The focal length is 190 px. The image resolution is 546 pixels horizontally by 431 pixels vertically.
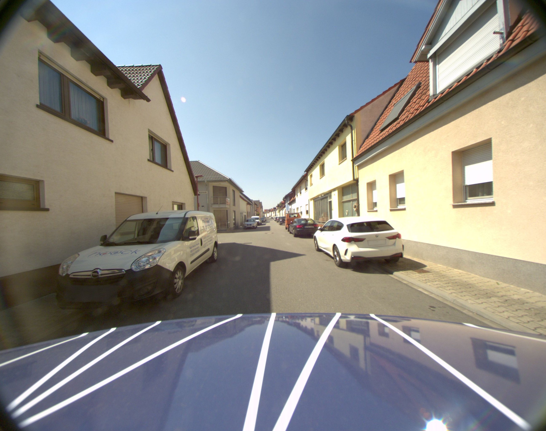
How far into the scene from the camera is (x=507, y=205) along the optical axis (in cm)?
355

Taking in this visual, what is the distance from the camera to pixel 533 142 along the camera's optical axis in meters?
3.17

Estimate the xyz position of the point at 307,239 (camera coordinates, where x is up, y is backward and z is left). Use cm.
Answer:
(-157, -1400, -240)

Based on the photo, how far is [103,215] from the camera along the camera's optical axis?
5.64 metres

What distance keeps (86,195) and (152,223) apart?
2353 millimetres

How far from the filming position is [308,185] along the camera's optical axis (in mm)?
23123

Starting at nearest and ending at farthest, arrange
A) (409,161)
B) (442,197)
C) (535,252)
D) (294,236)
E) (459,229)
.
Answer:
(535,252) → (459,229) → (442,197) → (409,161) → (294,236)

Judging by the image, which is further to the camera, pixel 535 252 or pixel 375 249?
pixel 375 249

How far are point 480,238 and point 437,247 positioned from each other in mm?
1124

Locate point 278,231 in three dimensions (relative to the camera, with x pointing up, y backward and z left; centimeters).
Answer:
(-150, -2038, -48)

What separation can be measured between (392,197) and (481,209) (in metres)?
2.91

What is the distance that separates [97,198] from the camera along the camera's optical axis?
5455mm

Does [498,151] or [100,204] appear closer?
[498,151]

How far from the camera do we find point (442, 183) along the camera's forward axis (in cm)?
487

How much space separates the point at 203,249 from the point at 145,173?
15.0ft

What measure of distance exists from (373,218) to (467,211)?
13.5ft

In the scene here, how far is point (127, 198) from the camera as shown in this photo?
21.6 ft

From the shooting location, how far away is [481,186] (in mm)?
4260

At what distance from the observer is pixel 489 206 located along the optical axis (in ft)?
13.6

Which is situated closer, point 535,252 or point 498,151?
point 535,252

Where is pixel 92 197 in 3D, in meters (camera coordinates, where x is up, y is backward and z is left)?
(0.56, -5.29, 5.01)

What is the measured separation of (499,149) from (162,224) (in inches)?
281

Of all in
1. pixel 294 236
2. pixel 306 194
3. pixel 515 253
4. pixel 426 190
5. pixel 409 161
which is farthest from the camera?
pixel 306 194
